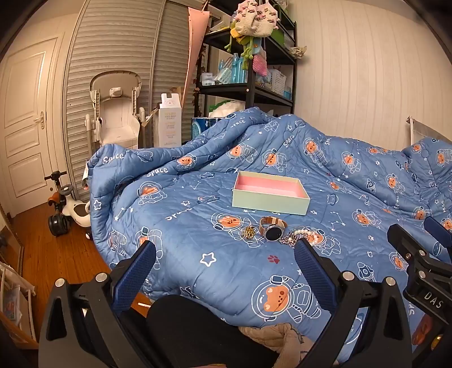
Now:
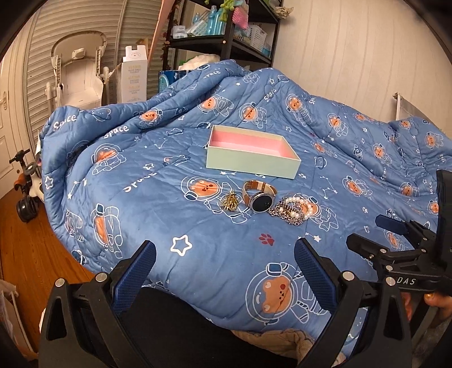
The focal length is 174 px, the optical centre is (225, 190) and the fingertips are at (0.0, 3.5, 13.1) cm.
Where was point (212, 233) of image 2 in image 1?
[232, 253]
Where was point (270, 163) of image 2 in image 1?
[284, 202]
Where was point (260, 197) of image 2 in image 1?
[271, 228]
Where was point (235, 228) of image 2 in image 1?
[250, 250]
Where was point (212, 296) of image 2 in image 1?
[227, 296]
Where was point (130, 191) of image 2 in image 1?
[171, 220]
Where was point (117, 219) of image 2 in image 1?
[160, 239]
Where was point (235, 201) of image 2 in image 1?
[252, 232]
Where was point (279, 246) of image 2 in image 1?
[283, 264]
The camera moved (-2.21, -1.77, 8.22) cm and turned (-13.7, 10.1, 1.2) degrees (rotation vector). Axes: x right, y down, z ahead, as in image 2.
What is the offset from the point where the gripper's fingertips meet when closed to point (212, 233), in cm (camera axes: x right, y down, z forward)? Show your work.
In image 1: (232, 253)
Lens distortion: too large to triangulate
Estimated depth ~ 21.9 cm
Right of the camera = (x - centre x) * depth / focal length = (212 - 225) * 21.9 / 174 = -1.6 cm
Down from the camera = (y - centre y) * depth / focal length = (233 - 190) * 21.9 / 174 = 5.4 cm
Offset = (right, down, depth) - fingertips = (-1.6, 5.4, 21.9) - (0.0, 3.5, 13.1) = (-1.6, 1.9, 8.8) cm
Between the fingers? no
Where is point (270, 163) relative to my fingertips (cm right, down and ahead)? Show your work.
In image 1: (284, 202)
Lens distortion: too large to triangulate
Estimated depth ~ 34.9 cm
Right of the camera ~ 9.3 cm
Down from the camera ~ -5.6 cm
Offset = (right, down, depth) - fingertips = (9.3, -5.6, 34.9) - (0.0, 3.5, 13.1) = (9.3, -9.1, 21.8) cm
Between the fingers? no
